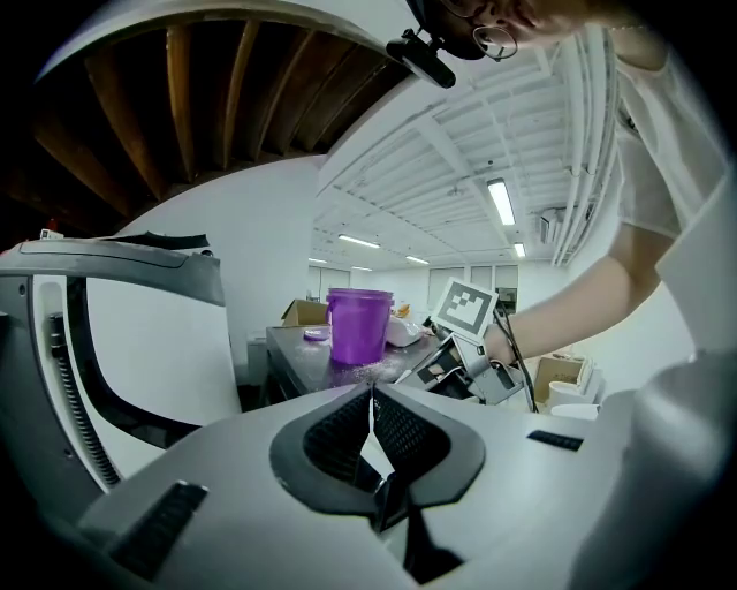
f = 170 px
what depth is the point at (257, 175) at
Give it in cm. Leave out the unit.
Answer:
118.8
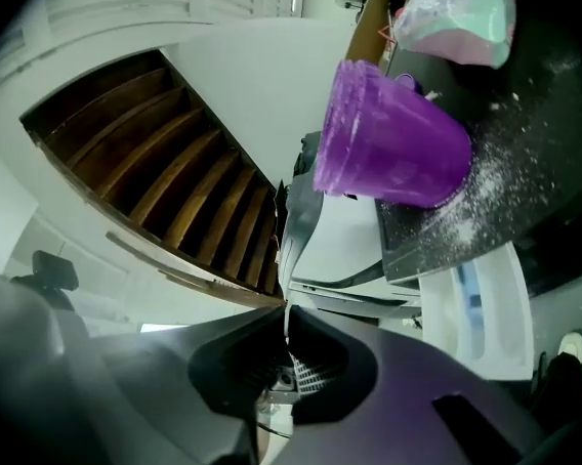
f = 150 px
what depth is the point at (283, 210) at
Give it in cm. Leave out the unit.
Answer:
66.5
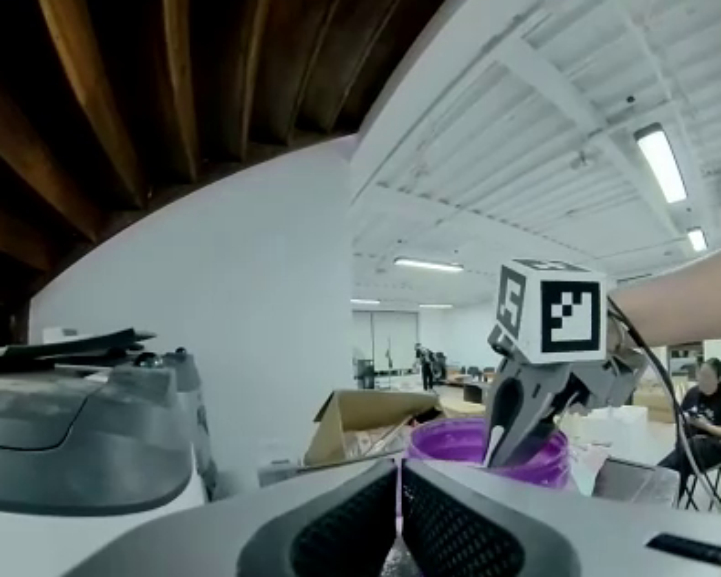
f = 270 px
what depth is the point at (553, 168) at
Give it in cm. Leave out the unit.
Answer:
199.8
